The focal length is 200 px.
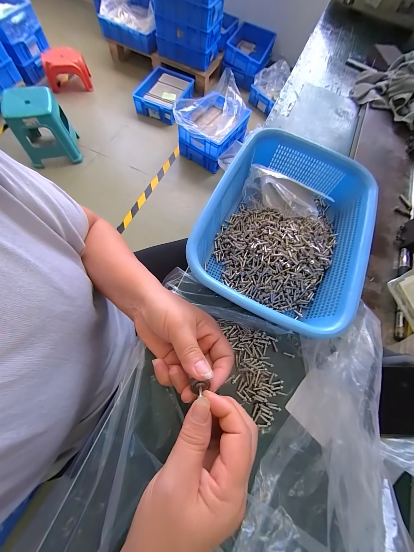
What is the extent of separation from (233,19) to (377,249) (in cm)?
231.3

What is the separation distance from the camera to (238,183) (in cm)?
31.4

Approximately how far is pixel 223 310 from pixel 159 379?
0.113 m

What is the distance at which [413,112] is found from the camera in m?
0.422

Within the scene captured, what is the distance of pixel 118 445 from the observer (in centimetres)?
22.0

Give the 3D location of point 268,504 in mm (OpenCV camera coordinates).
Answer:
(64, 238, 212)

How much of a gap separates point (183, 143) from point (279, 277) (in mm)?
1400

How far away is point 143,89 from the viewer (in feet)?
5.241

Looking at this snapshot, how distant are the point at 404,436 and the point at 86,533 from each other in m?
0.356

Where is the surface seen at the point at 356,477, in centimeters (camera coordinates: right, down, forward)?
(13.8, 18.7, 18.8)

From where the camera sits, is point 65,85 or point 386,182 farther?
point 65,85

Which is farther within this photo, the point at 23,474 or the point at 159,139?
the point at 159,139

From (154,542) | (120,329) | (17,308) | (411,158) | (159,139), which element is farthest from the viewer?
(159,139)

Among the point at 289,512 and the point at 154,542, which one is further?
the point at 289,512

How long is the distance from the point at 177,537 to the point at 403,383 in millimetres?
297

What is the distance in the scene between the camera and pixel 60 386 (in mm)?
210

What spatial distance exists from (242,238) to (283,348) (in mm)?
166

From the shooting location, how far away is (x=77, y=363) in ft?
0.788

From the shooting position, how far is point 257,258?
0.935 feet

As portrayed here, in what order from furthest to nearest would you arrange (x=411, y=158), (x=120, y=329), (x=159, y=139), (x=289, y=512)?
(x=159, y=139) > (x=411, y=158) > (x=120, y=329) > (x=289, y=512)

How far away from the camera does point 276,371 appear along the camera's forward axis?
0.866 feet

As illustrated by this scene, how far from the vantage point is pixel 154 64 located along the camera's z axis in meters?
1.748

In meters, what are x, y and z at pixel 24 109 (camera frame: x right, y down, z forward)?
(-1.020, -0.931, 1.136)
